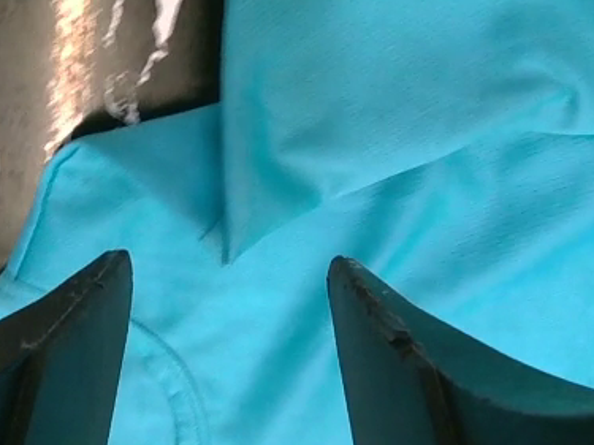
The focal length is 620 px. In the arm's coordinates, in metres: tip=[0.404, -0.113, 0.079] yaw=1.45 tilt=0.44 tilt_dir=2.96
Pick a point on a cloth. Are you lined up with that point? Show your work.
Cloth: pixel (474, 103)
Where the gripper would land: (228, 208)
Gap right in the image: about 0.074 m
Gap up in the image: about 0.026 m
Image right, in the arm's axes = (cos(yaw), sin(yaw)) = (cos(1.45), sin(1.45)) = (0.121, 0.993)
Image up, in the arm's axes = (-sin(yaw), cos(yaw)) = (-0.993, 0.121)
Move = gap right * image right + gap up * image up = 0.074 * (0.121, 0.993) + 0.026 * (-0.993, 0.121) = (-0.017, 0.077) m
New position = tip + move = (0.404, -0.113) + (-0.017, 0.077) = (0.387, -0.036) m
Length of the move = sqrt((-0.017)^2 + 0.077^2) = 0.079 m
Lined up (within 0.02 m)? 0.079 >= 0.02, so no
